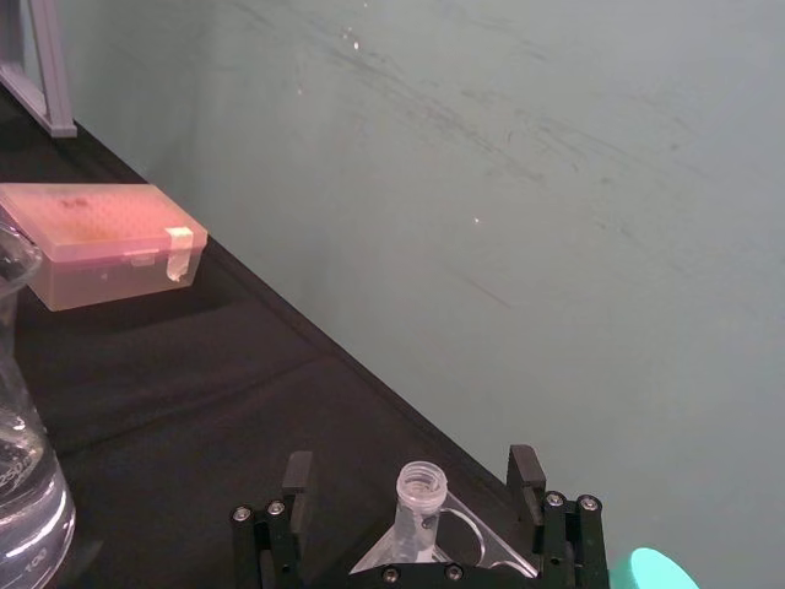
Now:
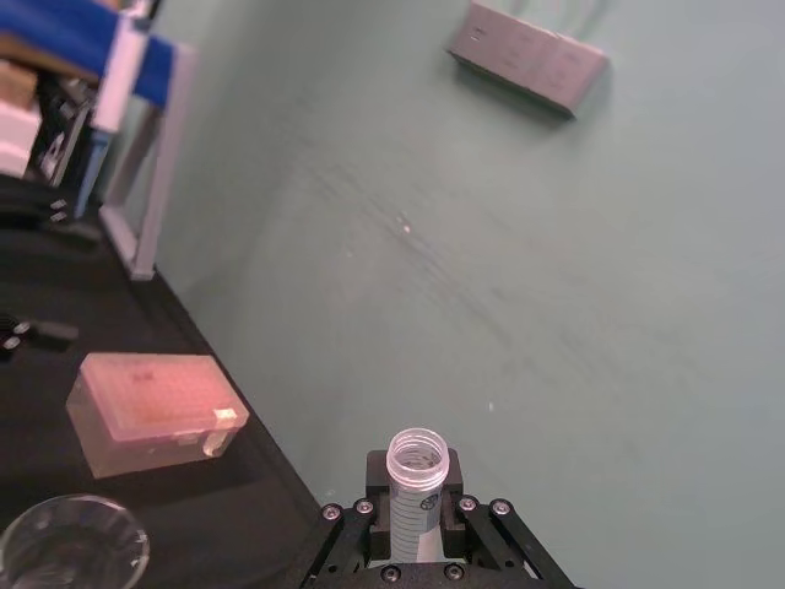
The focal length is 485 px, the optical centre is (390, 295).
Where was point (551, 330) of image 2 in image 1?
[528, 121]
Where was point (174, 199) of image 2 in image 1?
[98, 80]
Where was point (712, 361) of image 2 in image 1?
[703, 110]
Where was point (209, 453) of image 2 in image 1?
[175, 279]
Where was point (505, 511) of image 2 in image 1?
on the gripper
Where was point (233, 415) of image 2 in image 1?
[189, 232]
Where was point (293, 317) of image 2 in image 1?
[257, 177]
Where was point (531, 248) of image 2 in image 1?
[495, 31]
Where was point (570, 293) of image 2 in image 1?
[544, 74]
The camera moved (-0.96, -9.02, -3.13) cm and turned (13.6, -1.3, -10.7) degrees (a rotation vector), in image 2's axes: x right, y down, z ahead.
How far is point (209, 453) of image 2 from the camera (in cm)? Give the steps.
Match in image 1: (175, 279)
Lens distortion: small
Without the rotation = (175, 279) rotated by (-13.6, 1.3, 10.7) degrees = (182, 355)
Shift in y = 355 - 453 = -98 px
Pixels from centre = 355 - 295 = 60 px
Depth = (focal length * move down - pixels from centre * move ahead) / shift = (485 * (-9.02) - 60 * (-3.13)) / (-98) = (-4374.7 - (-187.8)) / (-98) = -4186.9 / (-98) = 42.7 cm
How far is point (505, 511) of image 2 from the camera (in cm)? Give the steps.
Match in image 1: it moves with the camera, so can't triangulate
Estimated depth: about 12.9 cm
